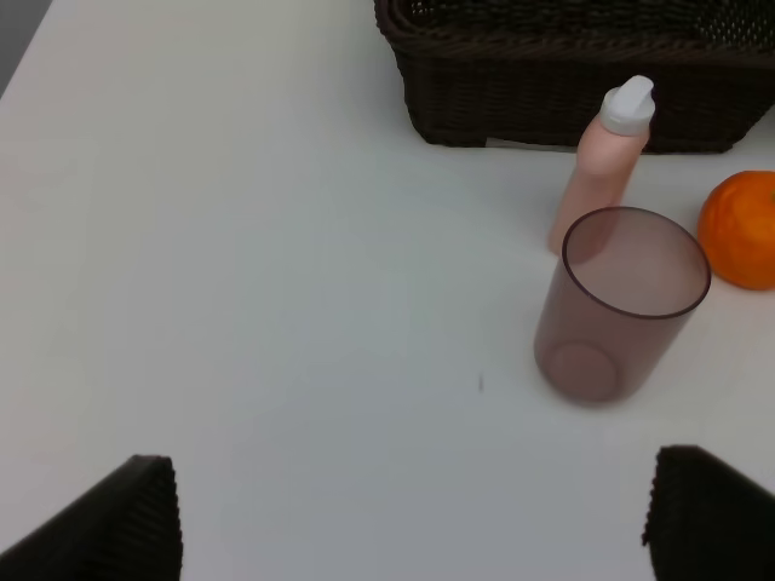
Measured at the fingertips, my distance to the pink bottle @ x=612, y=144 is 12.7 inches.
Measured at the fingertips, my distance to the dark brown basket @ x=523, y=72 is 15.1 inches.
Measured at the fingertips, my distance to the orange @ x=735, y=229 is 14.8 inches.
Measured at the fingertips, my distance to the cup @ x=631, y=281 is 11.2 inches.
